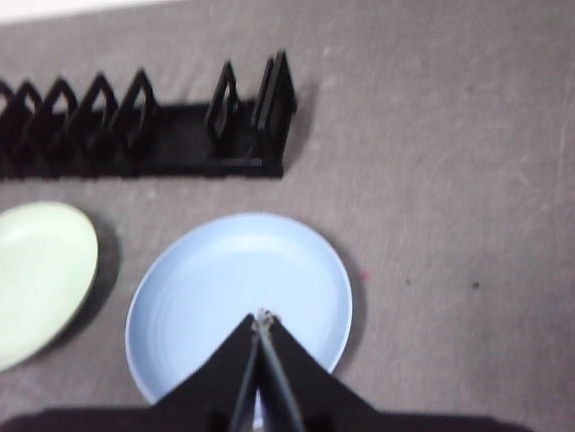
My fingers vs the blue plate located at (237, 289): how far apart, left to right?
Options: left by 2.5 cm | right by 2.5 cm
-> left by 2.5 cm
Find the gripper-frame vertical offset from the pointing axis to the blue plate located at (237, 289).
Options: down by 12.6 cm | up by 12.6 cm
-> down by 12.6 cm
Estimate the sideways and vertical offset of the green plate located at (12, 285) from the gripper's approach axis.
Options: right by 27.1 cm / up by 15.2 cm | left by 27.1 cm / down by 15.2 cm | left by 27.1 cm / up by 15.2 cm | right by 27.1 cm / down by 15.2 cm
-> left by 27.1 cm / down by 15.2 cm
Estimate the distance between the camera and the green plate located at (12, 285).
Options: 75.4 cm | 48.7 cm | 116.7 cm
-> 48.7 cm
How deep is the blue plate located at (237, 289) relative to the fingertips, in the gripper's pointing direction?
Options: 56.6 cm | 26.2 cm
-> 26.2 cm
